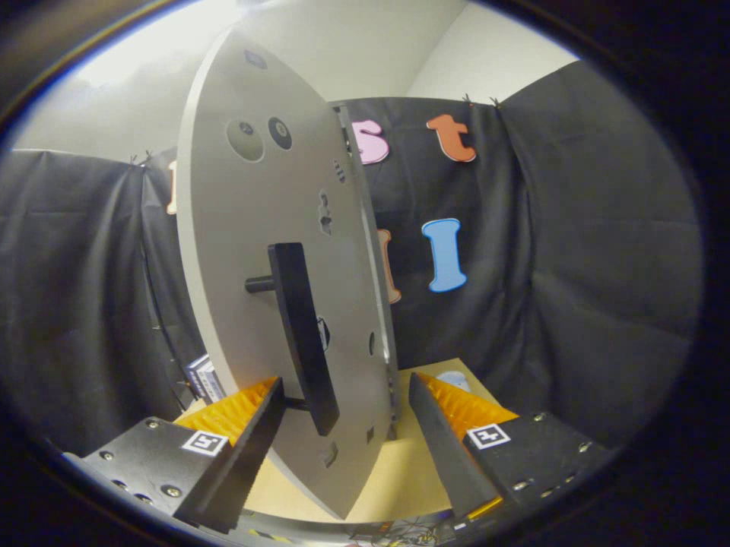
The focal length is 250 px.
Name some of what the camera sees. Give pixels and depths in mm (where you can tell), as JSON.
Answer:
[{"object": "small dark box", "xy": [205, 377], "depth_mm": 586}, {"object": "grey cabinet door", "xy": [249, 251]}, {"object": "black bar handle", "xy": [303, 342]}]

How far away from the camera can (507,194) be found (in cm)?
82.0

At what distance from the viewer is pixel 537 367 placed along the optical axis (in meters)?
0.839

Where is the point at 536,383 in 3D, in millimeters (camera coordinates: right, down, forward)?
(802, 558, 831)

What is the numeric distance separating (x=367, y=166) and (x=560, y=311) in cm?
95.4

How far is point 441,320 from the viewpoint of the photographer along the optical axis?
35.28 inches

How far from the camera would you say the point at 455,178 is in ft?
2.693

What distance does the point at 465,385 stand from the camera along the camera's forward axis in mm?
608

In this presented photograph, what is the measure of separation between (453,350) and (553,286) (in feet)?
1.663

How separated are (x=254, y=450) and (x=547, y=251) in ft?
3.515

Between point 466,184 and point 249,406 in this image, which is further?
point 466,184

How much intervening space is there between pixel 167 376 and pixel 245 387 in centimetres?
114.1

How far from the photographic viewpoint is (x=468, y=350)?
0.919 meters

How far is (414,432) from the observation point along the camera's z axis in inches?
21.04

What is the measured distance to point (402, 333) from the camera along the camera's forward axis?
0.897 metres

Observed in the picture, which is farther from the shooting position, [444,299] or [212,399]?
[444,299]

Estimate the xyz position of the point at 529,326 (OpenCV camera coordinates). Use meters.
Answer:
(0.732, 0.255, 0.904)

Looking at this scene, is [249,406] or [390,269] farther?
[390,269]
